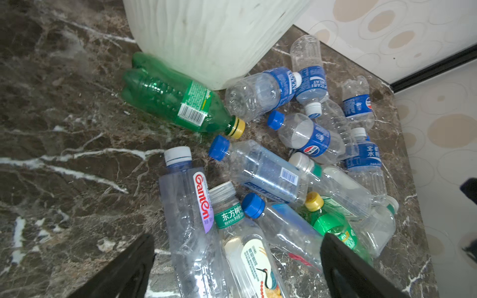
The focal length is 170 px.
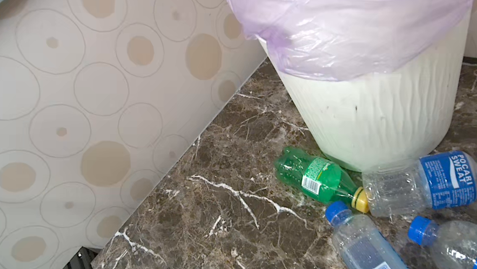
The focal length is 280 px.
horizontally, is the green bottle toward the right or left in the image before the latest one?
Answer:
left
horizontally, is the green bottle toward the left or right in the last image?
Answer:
right
